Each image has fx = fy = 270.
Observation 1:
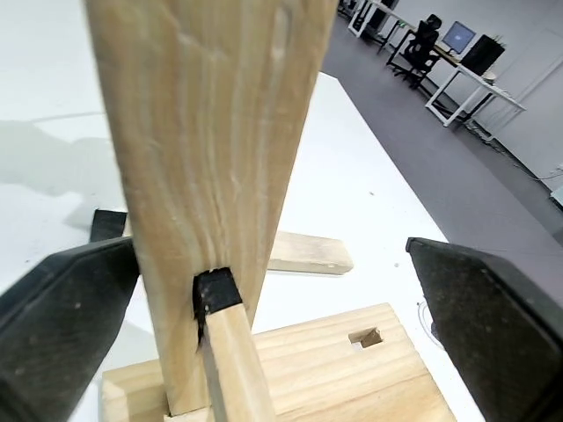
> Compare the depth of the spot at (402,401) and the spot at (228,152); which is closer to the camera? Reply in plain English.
Out of the spot at (402,401) and the spot at (228,152), closest to the camera is the spot at (228,152).
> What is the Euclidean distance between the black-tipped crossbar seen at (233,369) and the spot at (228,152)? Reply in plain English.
distance from the black-tipped crossbar seen at (233,369) to the spot at (228,152) is roughly 2.1 inches
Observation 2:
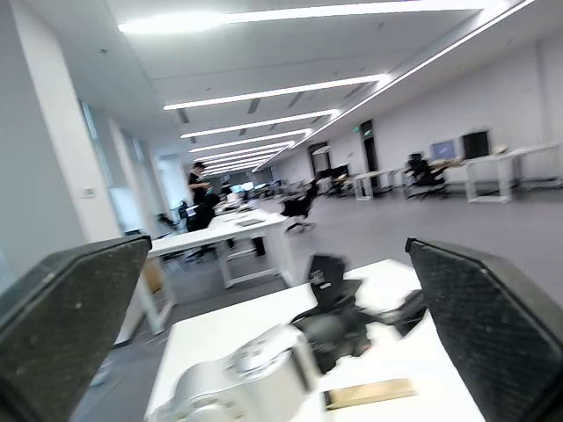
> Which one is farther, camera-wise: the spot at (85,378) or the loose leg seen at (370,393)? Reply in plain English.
Comparing the spot at (85,378) with the loose leg seen at (370,393), the object at greater depth is the loose leg seen at (370,393).
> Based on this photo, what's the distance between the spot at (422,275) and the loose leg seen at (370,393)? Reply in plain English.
Going straight from the spot at (422,275) to the loose leg seen at (370,393) covers 16.0 inches.
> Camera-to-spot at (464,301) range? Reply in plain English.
The range from the camera to the spot at (464,301) is 2.9 inches.
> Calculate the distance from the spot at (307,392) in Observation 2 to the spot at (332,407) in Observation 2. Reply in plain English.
The spot at (332,407) in Observation 2 lies at a distance from the spot at (307,392) in Observation 2 of about 8.4 inches.
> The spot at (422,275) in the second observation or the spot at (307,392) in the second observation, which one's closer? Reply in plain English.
When the spot at (307,392) in the second observation and the spot at (422,275) in the second observation are compared by distance to the camera, the closer is the spot at (422,275) in the second observation.
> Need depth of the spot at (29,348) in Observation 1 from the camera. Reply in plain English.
The distance between the lens and the spot at (29,348) in Observation 1 is 1.9 inches.
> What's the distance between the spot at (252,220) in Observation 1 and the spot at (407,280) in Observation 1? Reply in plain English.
A string stretched from the spot at (252,220) in Observation 1 to the spot at (407,280) in Observation 1 would measure 12.5 inches.
